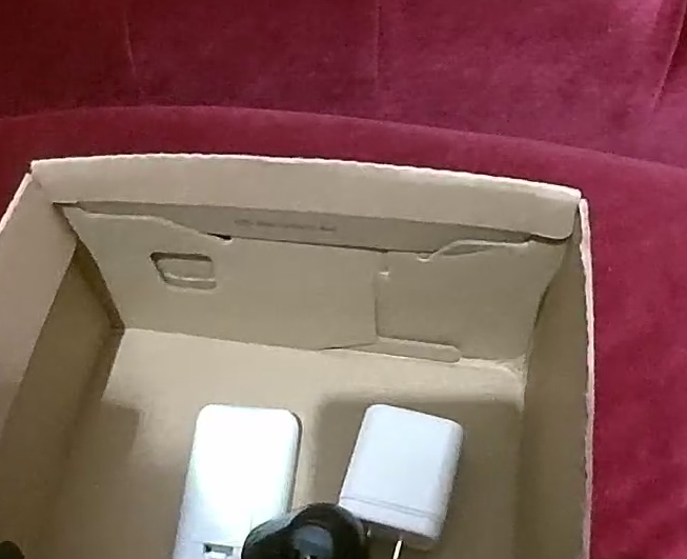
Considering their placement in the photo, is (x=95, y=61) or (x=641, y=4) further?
(x=95, y=61)

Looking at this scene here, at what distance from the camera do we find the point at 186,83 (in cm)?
45.5

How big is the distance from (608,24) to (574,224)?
8.36 inches

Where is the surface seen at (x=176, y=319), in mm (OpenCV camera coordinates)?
(-82, 18, 313)

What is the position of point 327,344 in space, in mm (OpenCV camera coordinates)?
(-7, 31, 306)

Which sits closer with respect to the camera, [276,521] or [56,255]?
[276,521]

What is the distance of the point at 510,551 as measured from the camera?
0.243 meters

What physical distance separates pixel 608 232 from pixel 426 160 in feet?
0.396

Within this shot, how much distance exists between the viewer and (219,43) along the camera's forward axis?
1.401 feet

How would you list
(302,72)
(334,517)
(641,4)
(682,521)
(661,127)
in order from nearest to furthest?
(334,517)
(682,521)
(641,4)
(661,127)
(302,72)

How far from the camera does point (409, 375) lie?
0.975 feet

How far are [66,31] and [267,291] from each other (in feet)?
1.035

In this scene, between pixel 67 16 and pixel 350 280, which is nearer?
pixel 350 280

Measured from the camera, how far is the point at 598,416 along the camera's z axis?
10.94 inches

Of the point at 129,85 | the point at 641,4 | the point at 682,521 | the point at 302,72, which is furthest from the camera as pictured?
the point at 129,85

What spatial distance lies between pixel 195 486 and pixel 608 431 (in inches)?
7.31

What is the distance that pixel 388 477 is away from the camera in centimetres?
24.0

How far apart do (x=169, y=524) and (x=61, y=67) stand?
0.375 meters

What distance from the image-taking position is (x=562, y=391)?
0.654ft

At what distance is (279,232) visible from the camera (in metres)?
0.248

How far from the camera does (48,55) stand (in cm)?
46.1

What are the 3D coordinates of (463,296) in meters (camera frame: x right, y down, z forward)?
(0.049, 0.006, 0.264)

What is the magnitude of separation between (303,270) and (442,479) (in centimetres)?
10.1
